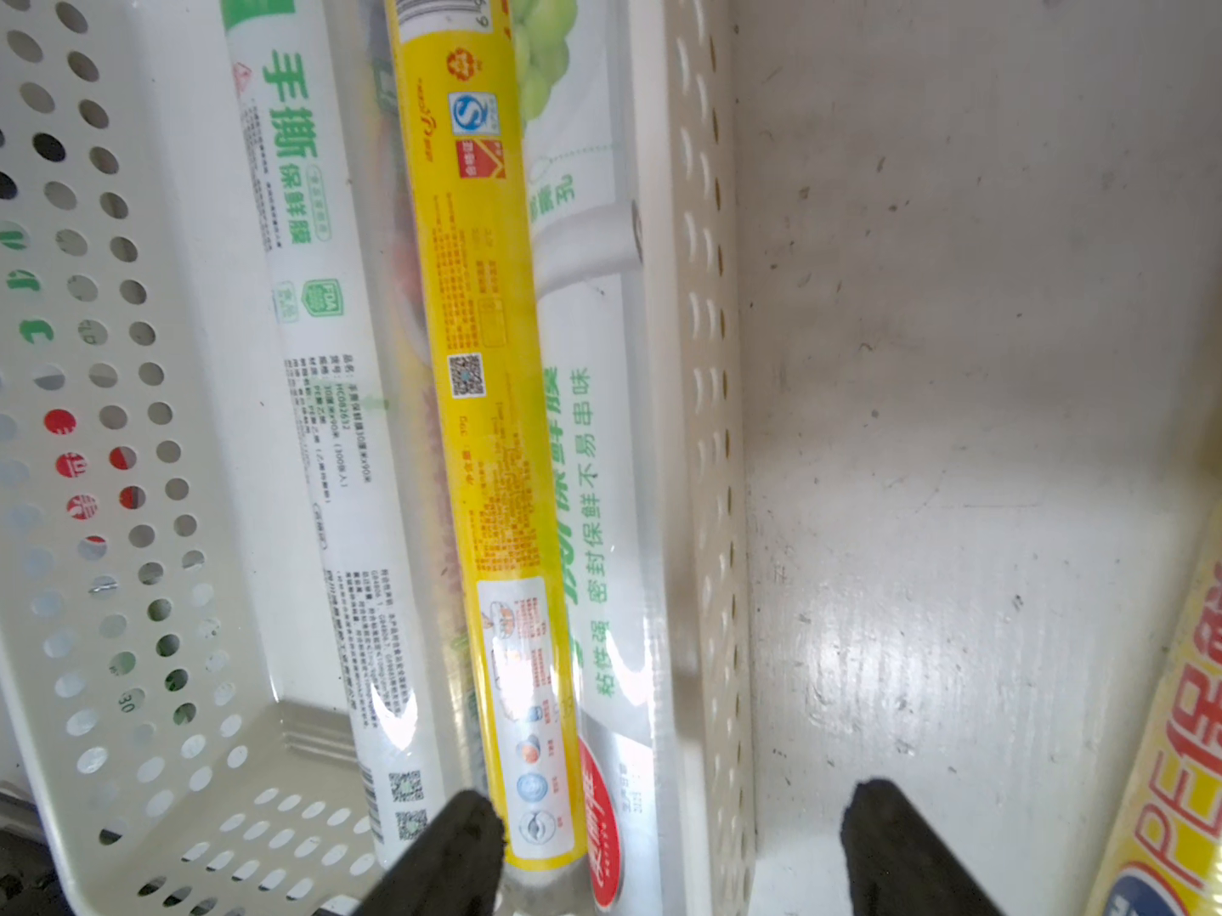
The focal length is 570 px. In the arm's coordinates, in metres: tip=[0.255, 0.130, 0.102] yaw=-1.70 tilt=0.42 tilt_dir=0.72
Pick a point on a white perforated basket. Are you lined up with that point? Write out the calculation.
White perforated basket: at (40, 139)
Where the gripper would land: (709, 768)
Offset right in the image ~ -0.253 m
Offset up in the image ~ 0.145 m
Image right, in the arm's axes = (cos(yaw), sin(yaw)) = (cos(-1.70), sin(-1.70)) = (-0.129, -0.992)
Image up, in the arm's axes = (-sin(yaw), cos(yaw)) = (0.992, -0.129)
Move = offset right * image right + offset up * image up = -0.253 * (-0.129, -0.992) + 0.145 * (0.992, -0.129) = (0.176, 0.232) m
Goal = tip + move = (0.255, 0.130) + (0.176, 0.232) = (0.431, 0.362) m
Distance to move = sqrt(0.176**2 + 0.232**2) = 0.291 m
Lined up (within 0.02 m)? 0.291 >= 0.02, so no
